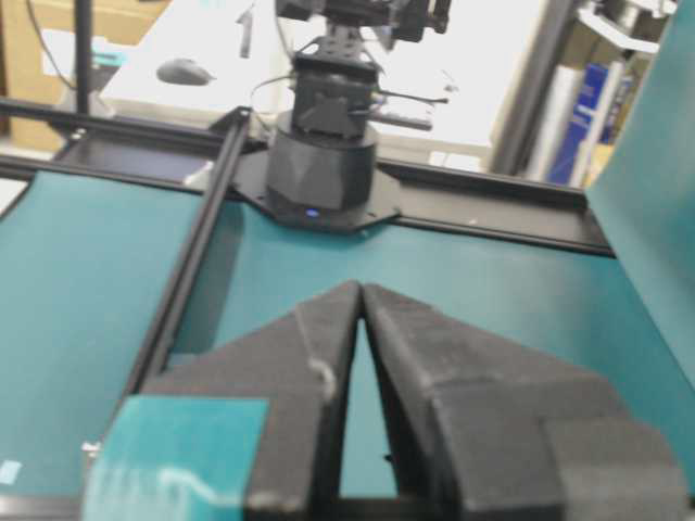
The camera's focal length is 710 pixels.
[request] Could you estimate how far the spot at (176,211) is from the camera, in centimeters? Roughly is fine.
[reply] About 78 cm.
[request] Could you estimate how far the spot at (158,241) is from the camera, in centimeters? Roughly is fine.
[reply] About 72 cm.
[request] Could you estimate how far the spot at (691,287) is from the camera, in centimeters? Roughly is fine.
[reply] About 69 cm.
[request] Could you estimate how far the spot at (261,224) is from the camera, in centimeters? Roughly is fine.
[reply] About 79 cm.
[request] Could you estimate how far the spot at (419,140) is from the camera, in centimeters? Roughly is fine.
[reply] About 114 cm.
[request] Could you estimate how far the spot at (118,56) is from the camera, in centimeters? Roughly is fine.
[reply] About 232 cm.
